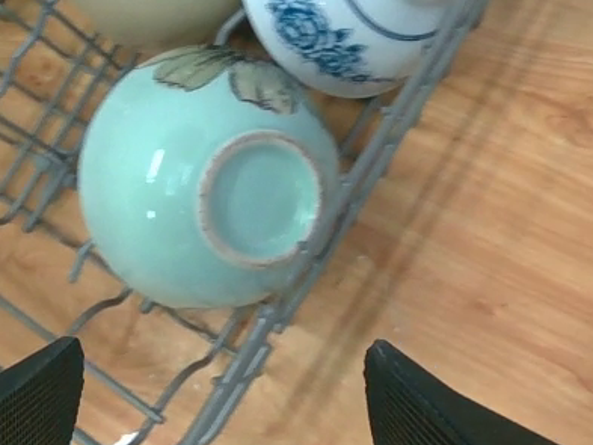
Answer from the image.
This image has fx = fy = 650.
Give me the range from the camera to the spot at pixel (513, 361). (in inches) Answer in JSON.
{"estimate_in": 12}
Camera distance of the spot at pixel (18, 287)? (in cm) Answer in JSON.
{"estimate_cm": 35}
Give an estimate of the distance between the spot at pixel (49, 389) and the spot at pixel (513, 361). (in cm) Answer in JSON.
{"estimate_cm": 24}
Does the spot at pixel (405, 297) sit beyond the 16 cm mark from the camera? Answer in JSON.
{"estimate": true}
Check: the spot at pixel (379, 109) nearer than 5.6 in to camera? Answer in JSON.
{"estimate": false}
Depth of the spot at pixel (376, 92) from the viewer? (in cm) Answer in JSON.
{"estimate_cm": 32}
